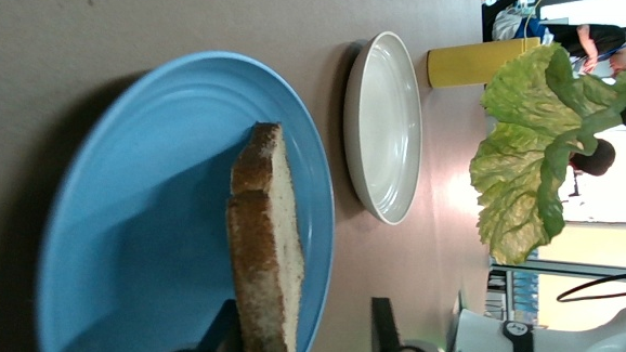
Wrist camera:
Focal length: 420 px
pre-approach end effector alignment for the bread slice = 13mm to the left, then 49mm up
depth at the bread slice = 133mm
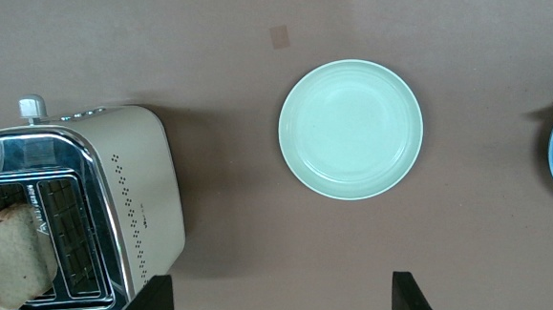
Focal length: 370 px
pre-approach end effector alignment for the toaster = 209mm to the left, then 16mm up
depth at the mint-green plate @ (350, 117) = 523mm
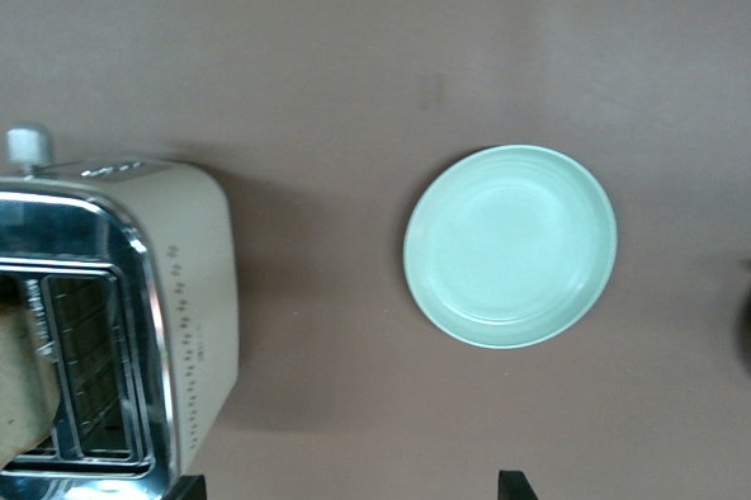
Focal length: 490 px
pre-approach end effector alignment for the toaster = 158mm to the left, then 79mm up
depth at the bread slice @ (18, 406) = 331mm
